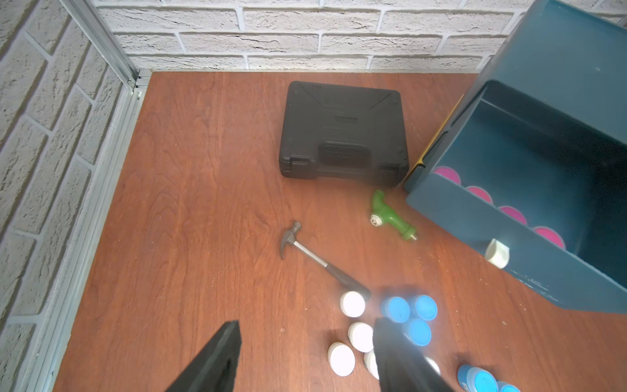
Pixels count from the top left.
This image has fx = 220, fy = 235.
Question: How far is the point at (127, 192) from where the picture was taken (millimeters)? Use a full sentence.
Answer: Seen from the camera, the point at (127, 192) lies at a depth of 424mm.

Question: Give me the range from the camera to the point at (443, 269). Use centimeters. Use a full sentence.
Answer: The camera is separated from the point at (443, 269) by 38.3cm.

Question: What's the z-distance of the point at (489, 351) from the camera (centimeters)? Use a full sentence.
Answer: The distance from the camera to the point at (489, 351) is 34.2cm.

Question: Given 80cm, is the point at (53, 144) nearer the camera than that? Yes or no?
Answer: Yes.

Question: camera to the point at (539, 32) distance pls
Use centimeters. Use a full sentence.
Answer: From the viewpoint of this photo, the point at (539, 32) is 27.4cm away.

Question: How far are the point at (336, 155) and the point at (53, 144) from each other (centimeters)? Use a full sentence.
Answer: A string stretched from the point at (336, 155) to the point at (53, 144) would measure 50.1cm.

